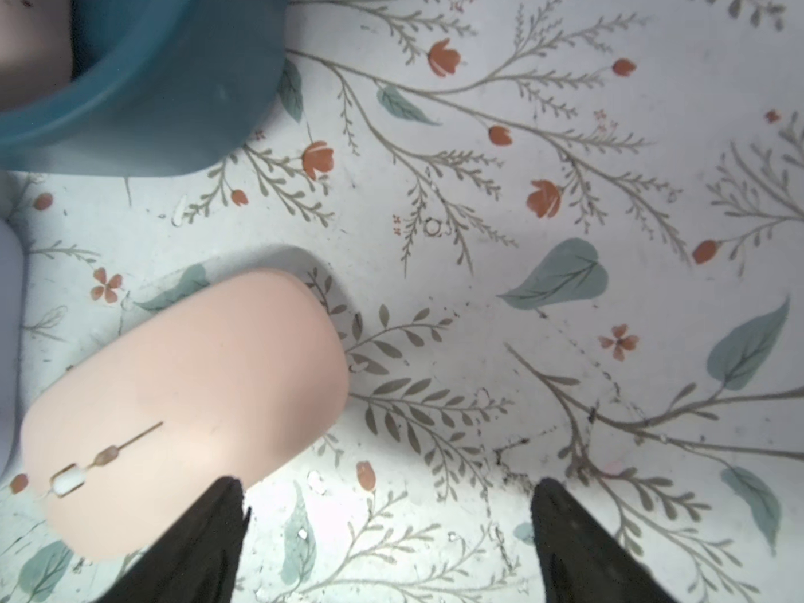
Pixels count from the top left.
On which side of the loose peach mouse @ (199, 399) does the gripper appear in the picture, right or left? Right
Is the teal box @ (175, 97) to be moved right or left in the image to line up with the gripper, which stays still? Right
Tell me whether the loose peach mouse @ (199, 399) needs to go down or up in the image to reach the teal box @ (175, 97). Up
